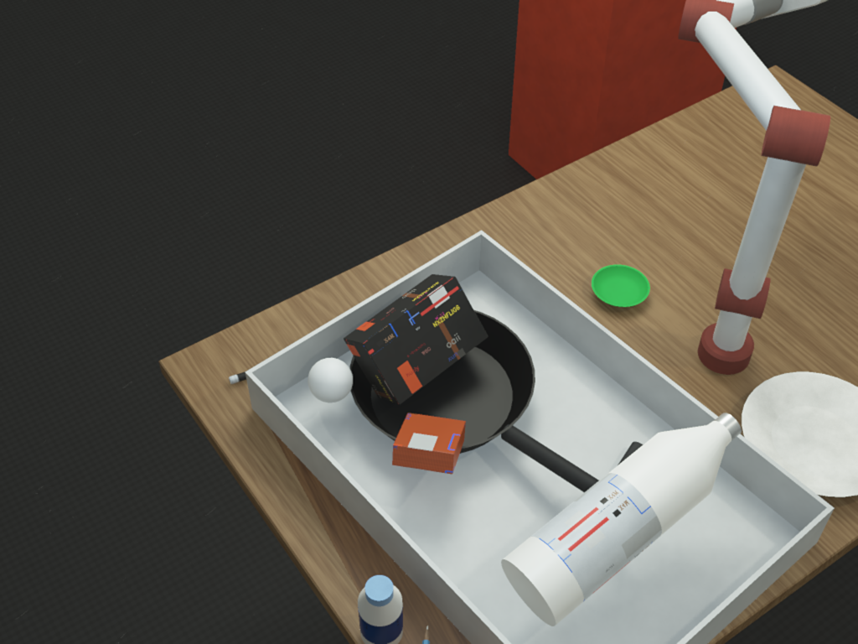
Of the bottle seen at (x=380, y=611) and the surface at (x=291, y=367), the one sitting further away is the surface at (x=291, y=367).
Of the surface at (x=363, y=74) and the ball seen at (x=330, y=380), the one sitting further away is the surface at (x=363, y=74).
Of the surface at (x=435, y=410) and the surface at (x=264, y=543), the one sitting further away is the surface at (x=264, y=543).
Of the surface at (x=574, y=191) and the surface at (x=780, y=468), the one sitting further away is the surface at (x=574, y=191).
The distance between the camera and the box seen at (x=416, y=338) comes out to 1.43 metres.
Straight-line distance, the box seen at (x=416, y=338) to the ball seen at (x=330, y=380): 0.12 metres.
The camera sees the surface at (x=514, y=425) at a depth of 1.46 metres.
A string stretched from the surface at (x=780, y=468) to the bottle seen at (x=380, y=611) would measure 0.50 metres.
